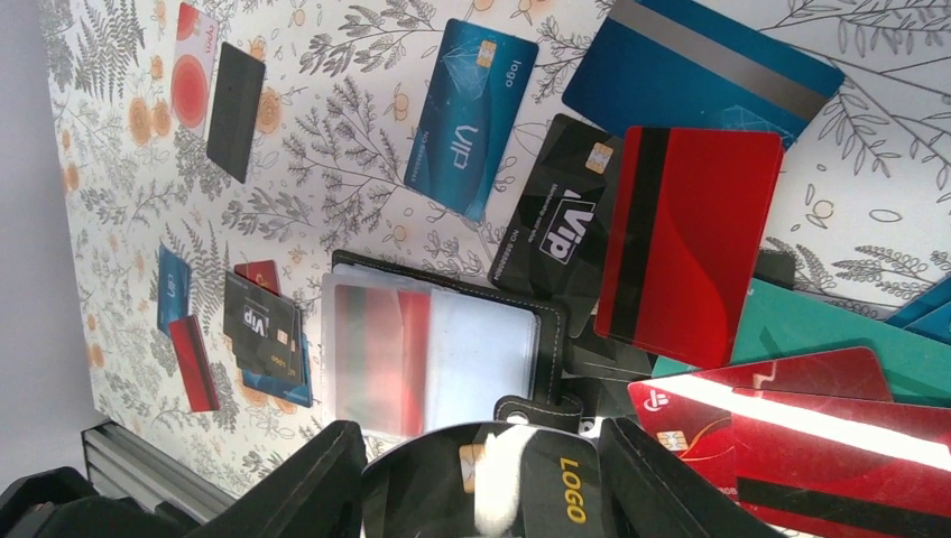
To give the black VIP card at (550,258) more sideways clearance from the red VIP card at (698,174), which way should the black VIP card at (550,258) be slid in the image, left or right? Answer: Left.
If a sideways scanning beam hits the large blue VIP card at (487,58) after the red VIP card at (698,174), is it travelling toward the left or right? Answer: Left.
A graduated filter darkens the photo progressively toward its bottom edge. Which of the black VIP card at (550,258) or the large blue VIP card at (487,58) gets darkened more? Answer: The black VIP card.
